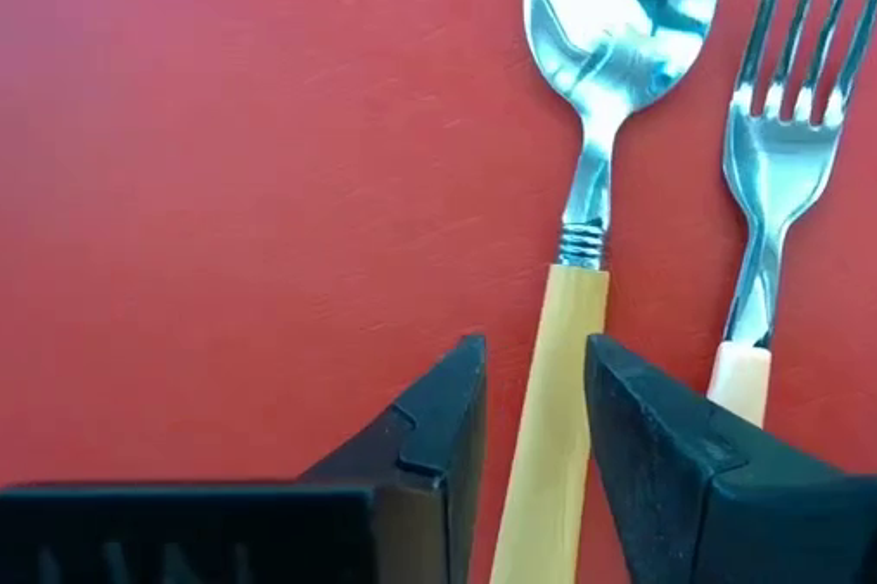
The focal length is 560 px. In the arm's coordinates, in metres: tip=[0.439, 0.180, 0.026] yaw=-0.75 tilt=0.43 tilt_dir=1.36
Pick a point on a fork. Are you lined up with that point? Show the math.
Fork: pixel (793, 120)
Spot straight below the gripper: (563, 357)
Gap right in the picture ~ 0.051 m
Gap up in the picture ~ 0.054 m
Picture right, in the arm's axes = (cos(yaw), sin(yaw)) = (cos(-0.75), sin(-0.75)) = (0.732, -0.682)
Picture up, in the arm's axes = (-sin(yaw), cos(yaw)) = (0.682, 0.732)
Move = gap right * picture right + gap up * picture up = 0.051 * (0.732, -0.682) + 0.054 * (0.682, 0.732) = (0.074, 0.005) m
New position = tip + move = (0.439, 0.180) + (0.074, 0.005) = (0.513, 0.185) m
Distance to move = sqrt(0.074**2 + 0.005**2) = 0.074 m
Lined up (within 0.02 m)? 0.074 >= 0.02, so no
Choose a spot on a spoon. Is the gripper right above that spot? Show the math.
Spoon: pixel (611, 66)
Spot straight below the gripper: (563, 357)
Gap right in the picture ~ 0.010 m
Gap up in the picture ~ 0.067 m
Picture right, in the arm's axes = (cos(yaw), sin(yaw)) = (cos(-0.75), sin(-0.75)) = (0.732, -0.682)
Picture up, in the arm's axes = (-sin(yaw), cos(yaw)) = (0.682, 0.732)
Move = gap right * picture right + gap up * picture up = 0.010 * (0.732, -0.682) + 0.067 * (0.682, 0.732) = (0.053, 0.042) m
New position = tip + move = (0.439, 0.180) + (0.053, 0.042) = (0.492, 0.222) m
Distance to move = sqrt(0.053**2 + 0.042**2) = 0.068 m
Lined up (within 0.02 m)? 0.068 >= 0.02, so no
